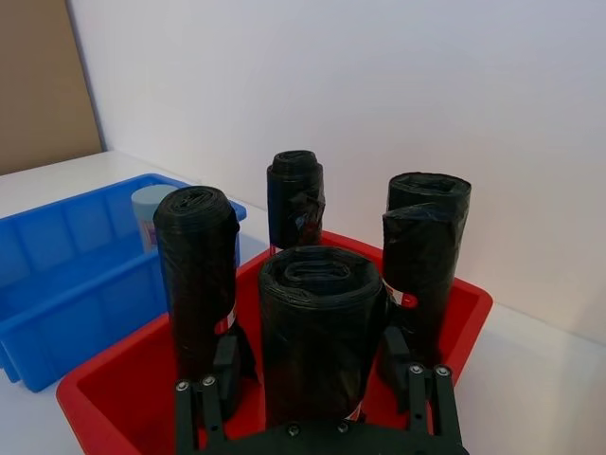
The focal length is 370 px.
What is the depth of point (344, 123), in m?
0.416
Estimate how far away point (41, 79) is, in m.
0.666
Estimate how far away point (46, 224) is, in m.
0.390
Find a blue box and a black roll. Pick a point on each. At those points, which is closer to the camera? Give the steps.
Blue box: pixel (80, 245), depth ≈ 42.5 cm
Black roll: pixel (325, 300), depth ≈ 13.0 cm
Compare the depths: 13.0 < 42.5
Closer to the camera: black roll
